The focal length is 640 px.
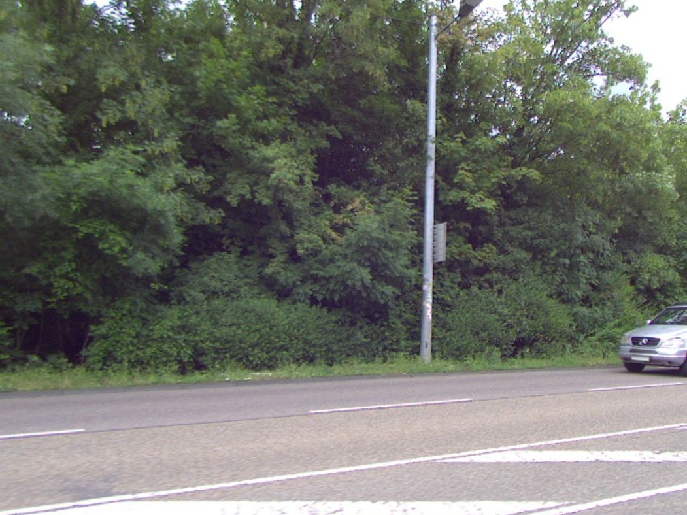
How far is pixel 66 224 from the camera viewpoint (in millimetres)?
11578

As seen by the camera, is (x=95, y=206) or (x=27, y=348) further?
(x=27, y=348)

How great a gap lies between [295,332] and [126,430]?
266 inches

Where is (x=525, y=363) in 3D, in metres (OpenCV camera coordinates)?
(4.45, 2.49, 15.43)

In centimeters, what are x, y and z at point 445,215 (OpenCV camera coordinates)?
(300, -116, 1892)

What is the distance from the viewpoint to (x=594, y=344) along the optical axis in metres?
18.8

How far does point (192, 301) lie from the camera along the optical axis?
42.6 feet

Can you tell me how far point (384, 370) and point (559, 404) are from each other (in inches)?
198

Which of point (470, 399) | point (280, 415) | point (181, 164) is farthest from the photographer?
point (181, 164)

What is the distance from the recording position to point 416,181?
56.6ft

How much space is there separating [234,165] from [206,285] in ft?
8.52

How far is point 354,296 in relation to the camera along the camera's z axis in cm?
1545

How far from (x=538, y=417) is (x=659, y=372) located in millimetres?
6313

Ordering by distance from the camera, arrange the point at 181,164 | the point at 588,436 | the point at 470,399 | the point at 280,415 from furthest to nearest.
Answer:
the point at 181,164
the point at 470,399
the point at 280,415
the point at 588,436

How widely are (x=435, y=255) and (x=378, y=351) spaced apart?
4.03 meters

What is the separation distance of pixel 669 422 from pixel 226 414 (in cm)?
583

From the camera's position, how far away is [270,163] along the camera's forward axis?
1292cm

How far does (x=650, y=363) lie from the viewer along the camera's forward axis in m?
15.4

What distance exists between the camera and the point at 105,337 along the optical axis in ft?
41.3

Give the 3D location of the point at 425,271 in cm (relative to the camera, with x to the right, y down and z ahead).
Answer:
(207, 34, 1607)

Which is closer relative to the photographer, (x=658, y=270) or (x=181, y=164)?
(x=181, y=164)

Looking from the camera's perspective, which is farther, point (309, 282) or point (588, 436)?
point (309, 282)

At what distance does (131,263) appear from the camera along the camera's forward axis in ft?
37.6
